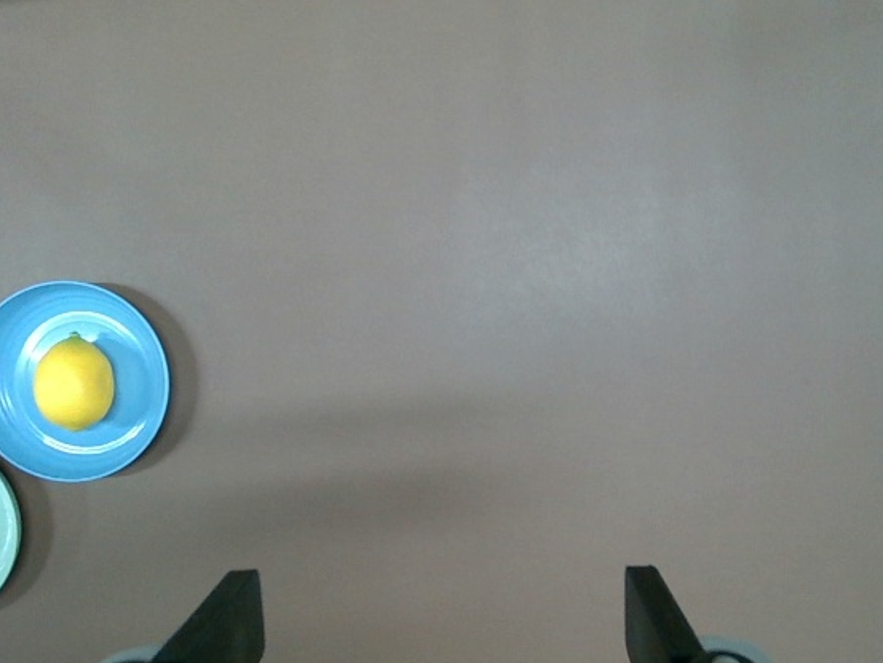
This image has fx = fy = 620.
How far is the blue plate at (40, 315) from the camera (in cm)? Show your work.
Real span ~ 19.8 cm
Edges: (70, 281), (70, 481)
Apparent span = 481 - 281 = 200 px
Distance from the camera = focal length * real span / apparent span = 620 * 19.8 / 200 = 61.4 cm
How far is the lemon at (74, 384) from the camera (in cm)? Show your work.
Real span ~ 7.7 cm
Edges: (50, 421), (98, 349)
Apparent span = sqrt((98 - 50)**2 + (421 - 349)**2) = 87 px
Distance from the camera = focal length * real span / apparent span = 620 * 7.7 / 87 = 54.9 cm
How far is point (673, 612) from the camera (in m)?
0.124
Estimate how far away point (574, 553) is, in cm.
63.0
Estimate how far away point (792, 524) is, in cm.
62.7
